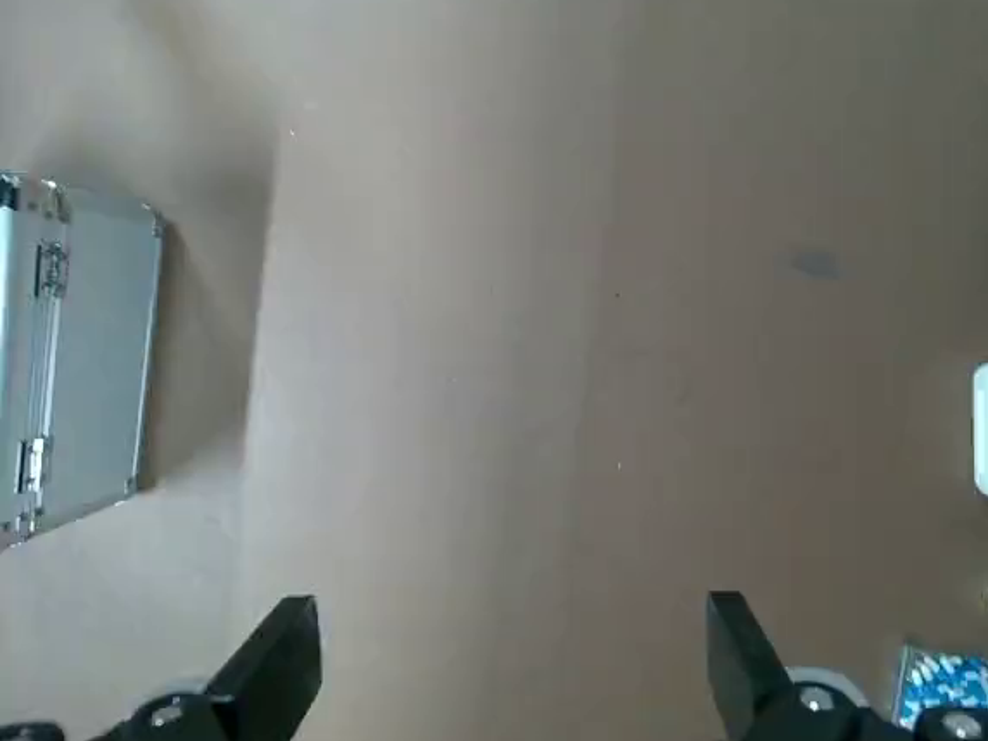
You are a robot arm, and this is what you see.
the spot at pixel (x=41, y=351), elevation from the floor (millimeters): 121
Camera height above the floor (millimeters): 551
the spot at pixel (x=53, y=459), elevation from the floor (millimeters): 103
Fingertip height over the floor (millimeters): 399
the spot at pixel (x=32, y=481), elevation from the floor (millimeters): 120
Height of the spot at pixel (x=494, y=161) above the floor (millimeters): 0
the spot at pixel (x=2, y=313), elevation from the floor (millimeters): 152
